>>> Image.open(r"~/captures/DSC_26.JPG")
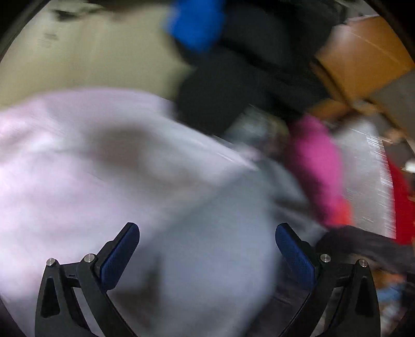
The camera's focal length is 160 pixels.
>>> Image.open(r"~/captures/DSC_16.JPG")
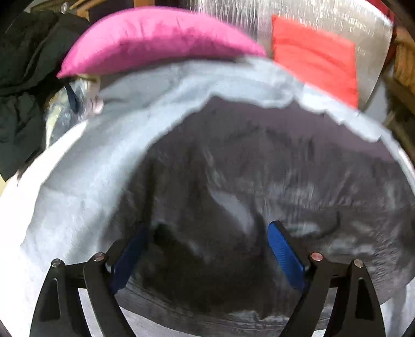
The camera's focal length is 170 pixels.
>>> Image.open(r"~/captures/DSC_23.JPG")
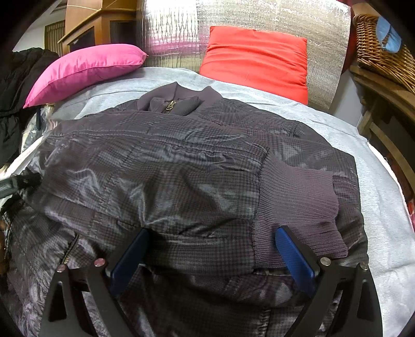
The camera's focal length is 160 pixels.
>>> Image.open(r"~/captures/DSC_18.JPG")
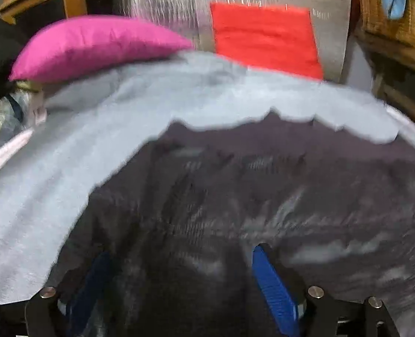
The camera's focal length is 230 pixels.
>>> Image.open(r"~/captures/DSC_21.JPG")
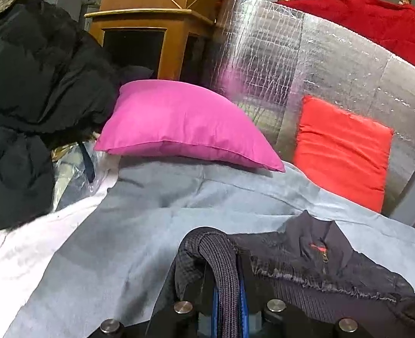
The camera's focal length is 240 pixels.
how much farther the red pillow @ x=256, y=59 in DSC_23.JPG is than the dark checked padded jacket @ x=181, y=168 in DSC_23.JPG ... 27.7 centimetres
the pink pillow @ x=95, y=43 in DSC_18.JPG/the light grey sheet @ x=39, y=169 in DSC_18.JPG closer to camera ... The light grey sheet
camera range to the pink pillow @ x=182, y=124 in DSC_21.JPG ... 44.0 centimetres
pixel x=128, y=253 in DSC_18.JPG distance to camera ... 13.5 centimetres
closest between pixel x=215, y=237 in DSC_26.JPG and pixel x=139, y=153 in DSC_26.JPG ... Pixel x=139, y=153 in DSC_26.JPG
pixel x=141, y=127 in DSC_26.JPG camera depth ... 22.0 centimetres
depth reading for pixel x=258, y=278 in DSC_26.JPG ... 25.7 centimetres
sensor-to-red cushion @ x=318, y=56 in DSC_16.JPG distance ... 40.9 centimetres
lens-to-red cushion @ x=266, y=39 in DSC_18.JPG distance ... 68.2 centimetres
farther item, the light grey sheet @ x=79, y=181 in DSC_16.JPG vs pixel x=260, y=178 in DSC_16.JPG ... The light grey sheet @ x=79, y=181 in DSC_16.JPG
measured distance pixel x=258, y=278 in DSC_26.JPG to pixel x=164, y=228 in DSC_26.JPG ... 21.3 centimetres
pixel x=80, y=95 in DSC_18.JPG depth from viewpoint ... 45.3 centimetres
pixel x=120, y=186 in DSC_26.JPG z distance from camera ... 17.5 centimetres
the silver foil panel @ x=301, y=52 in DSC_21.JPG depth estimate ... 76.0 centimetres
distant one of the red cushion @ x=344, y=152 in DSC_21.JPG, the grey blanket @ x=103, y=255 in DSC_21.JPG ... The red cushion
